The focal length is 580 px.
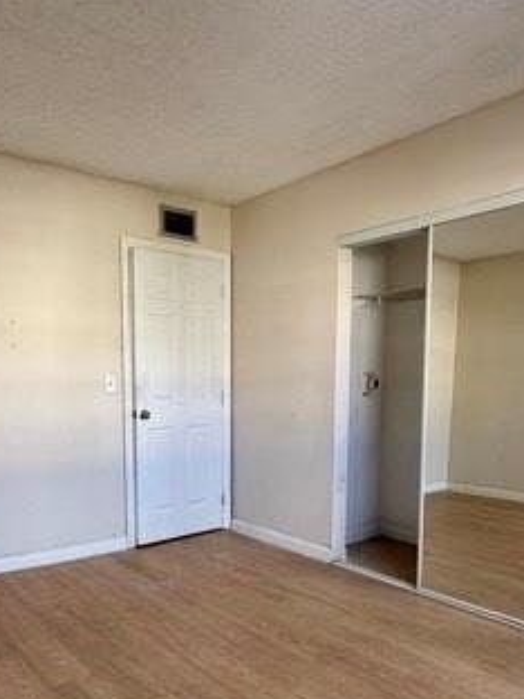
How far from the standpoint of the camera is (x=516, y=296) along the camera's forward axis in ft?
11.1

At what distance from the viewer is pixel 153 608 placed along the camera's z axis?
2.93m

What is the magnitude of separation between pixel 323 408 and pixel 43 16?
2594 mm

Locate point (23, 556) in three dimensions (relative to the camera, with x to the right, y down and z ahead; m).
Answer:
(-1.57, 1.37, 3.49)

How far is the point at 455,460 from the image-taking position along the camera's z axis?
3.53 metres

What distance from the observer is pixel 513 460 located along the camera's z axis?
3379mm

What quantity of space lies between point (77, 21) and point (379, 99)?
1463 millimetres

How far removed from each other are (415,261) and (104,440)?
2510mm

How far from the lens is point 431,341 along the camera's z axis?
11.4 ft

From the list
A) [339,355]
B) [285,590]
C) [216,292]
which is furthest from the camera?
[216,292]

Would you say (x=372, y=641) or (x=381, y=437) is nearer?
(x=372, y=641)

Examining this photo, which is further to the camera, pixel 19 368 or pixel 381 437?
pixel 381 437

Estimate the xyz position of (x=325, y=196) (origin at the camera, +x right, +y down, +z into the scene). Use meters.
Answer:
(0.40, -0.95, 4.05)

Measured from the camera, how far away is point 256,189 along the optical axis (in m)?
4.40

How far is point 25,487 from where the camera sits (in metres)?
3.55

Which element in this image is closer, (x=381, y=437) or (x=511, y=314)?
(x=511, y=314)

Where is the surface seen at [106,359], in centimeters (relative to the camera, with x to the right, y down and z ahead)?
(-110, 10, 398)

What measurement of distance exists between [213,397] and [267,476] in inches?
29.8

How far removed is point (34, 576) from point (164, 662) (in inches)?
55.8

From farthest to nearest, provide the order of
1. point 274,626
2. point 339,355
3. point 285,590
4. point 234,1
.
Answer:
point 339,355 > point 285,590 > point 274,626 > point 234,1

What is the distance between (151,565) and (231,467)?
120 centimetres

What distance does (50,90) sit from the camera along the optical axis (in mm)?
2896

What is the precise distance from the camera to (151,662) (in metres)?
2.35
